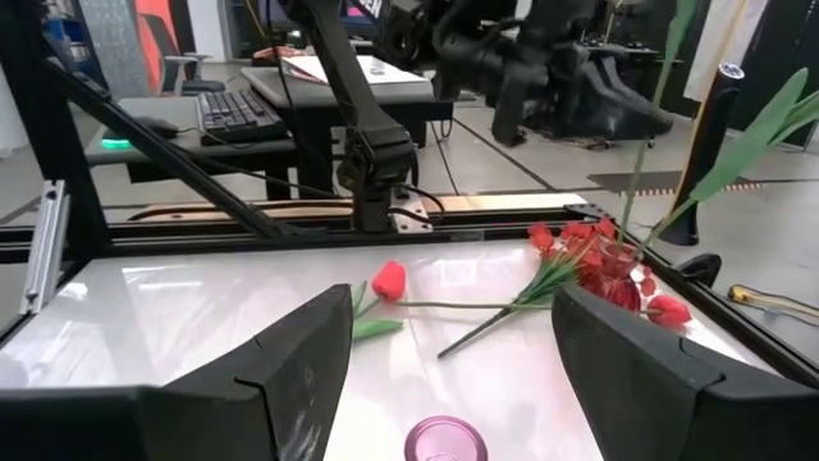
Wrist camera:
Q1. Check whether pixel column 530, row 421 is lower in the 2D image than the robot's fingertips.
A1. yes

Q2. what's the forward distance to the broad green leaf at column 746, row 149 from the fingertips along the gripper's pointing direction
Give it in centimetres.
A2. 18 centimetres

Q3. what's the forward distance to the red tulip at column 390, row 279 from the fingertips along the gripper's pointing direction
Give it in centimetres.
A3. 32 centimetres

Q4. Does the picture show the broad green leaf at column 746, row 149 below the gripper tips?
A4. no

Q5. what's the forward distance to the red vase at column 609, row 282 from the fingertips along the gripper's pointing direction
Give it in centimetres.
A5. 24 centimetres

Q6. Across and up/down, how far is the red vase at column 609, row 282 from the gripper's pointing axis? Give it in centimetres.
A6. right by 17 centimetres; down by 12 centimetres

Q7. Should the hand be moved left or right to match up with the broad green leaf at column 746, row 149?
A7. right

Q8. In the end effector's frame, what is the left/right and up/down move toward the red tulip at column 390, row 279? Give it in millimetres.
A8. left by 38 millimetres; down by 155 millimetres

